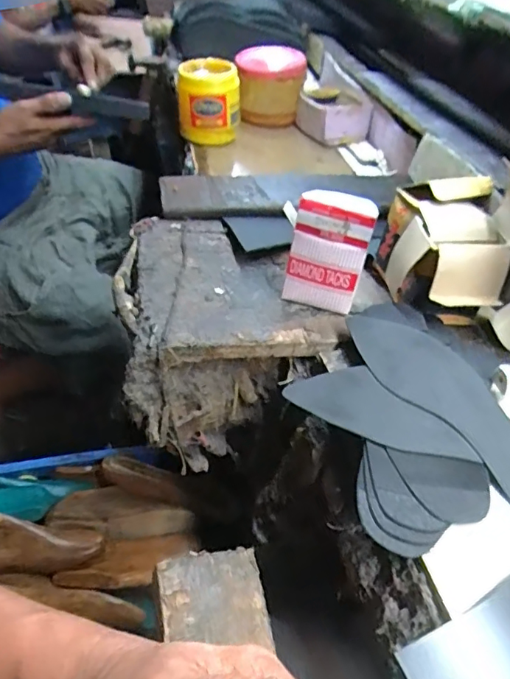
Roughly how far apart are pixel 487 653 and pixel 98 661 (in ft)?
0.720

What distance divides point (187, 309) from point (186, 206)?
0.677ft

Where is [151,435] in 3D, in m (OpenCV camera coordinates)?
(-0.097, 0.090, 0.482)

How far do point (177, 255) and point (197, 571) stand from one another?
13.10 inches

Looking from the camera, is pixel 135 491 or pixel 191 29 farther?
pixel 191 29

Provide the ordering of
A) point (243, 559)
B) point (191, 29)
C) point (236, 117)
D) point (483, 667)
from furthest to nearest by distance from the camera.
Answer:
1. point (191, 29)
2. point (236, 117)
3. point (243, 559)
4. point (483, 667)

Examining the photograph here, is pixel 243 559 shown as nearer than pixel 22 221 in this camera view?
Yes

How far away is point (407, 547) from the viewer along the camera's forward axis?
34.9 centimetres

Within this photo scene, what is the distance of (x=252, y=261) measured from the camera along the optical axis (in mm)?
597

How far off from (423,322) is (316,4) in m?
1.081

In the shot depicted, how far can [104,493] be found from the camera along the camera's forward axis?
0.794 meters

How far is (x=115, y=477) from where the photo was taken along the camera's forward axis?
83.3cm

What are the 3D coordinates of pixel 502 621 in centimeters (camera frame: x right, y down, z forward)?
(15.1, 17.2, 31.3)

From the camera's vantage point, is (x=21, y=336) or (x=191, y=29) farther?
(x=191, y=29)

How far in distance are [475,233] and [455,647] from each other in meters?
0.366

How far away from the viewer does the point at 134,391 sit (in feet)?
1.561

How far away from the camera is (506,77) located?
3.130ft

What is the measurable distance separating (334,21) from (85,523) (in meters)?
1.247

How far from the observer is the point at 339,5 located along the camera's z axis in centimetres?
128.8

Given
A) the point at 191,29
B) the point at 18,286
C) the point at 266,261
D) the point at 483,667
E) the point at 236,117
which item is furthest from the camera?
the point at 191,29

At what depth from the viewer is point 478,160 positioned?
23.17 inches

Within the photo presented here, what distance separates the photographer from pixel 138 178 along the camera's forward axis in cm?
118.6

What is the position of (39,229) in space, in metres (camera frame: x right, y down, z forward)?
(-0.389, -0.199, 0.928)
